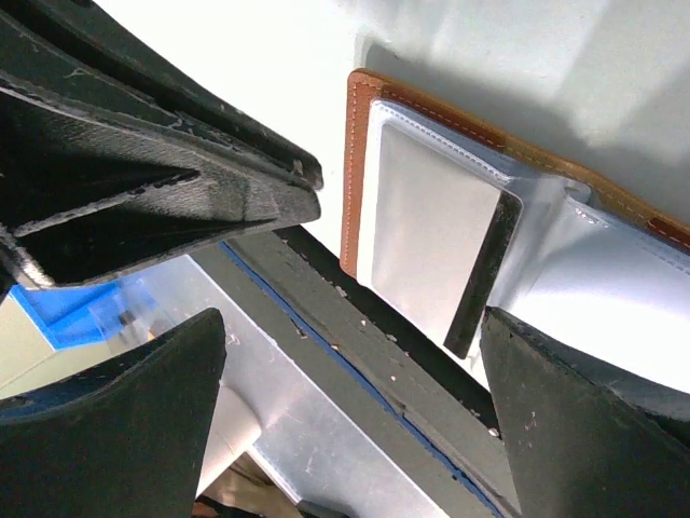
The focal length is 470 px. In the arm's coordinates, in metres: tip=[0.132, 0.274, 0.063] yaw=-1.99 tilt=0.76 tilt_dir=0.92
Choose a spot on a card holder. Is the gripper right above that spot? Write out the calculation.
Card holder: pixel (513, 240)
Where the gripper would land: (430, 250)
Error right in the picture ~ 0.029 m
Error up in the picture ~ 0.021 m
Picture right, in the arm's axes = (cos(yaw), sin(yaw)) = (cos(-1.99), sin(-1.99)) = (-0.407, -0.913)
Picture up, in the arm's axes = (-sin(yaw), cos(yaw)) = (0.913, -0.407)
Move = error right * picture right + error up * picture up = 0.029 * (-0.407, -0.913) + 0.021 * (0.913, -0.407) = (0.007, -0.035) m
Goal = tip + move = (0.132, 0.274) + (0.007, -0.035) = (0.139, 0.239) m
Length of the move = sqrt(0.007**2 + (-0.035)**2) = 0.036 m
Lined up (within 0.02 m)? 0.036 >= 0.02, so no
